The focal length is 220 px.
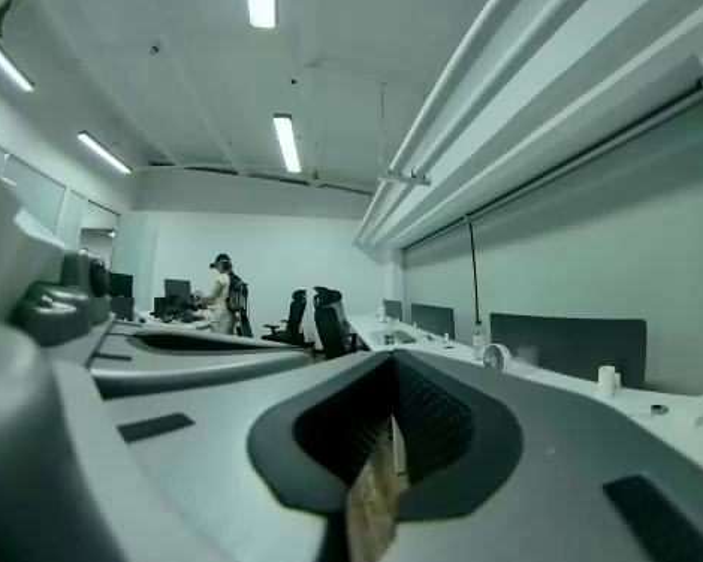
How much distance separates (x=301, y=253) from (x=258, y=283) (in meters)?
0.882

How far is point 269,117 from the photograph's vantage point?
2.503 m

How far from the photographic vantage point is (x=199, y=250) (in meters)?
3.697

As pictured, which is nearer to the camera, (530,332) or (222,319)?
(530,332)

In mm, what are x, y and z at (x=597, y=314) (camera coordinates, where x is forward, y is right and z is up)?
(677, 1106, -211)

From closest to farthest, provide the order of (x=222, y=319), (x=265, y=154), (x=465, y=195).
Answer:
(x=465, y=195), (x=222, y=319), (x=265, y=154)

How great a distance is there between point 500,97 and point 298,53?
6.365 ft

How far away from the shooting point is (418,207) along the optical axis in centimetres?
216.2

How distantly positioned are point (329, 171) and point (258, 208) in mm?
1474

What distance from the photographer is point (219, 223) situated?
12.491 feet

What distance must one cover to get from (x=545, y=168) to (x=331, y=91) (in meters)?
2.268

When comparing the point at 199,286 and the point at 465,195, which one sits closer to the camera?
the point at 465,195

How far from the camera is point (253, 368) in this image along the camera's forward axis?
3.95 inches

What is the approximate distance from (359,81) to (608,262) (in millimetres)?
2554

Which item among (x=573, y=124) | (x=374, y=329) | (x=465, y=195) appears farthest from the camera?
(x=374, y=329)

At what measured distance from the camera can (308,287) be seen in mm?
3902

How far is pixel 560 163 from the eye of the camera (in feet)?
2.537

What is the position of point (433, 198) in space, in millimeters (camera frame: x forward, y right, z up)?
(1880, 737, 760)

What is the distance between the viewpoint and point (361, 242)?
402.4 centimetres

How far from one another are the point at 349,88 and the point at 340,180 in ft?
6.953

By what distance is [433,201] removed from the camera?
6.318ft

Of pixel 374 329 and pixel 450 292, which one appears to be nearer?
pixel 450 292

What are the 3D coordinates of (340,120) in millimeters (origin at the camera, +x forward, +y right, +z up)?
(2419, -215, 1983)
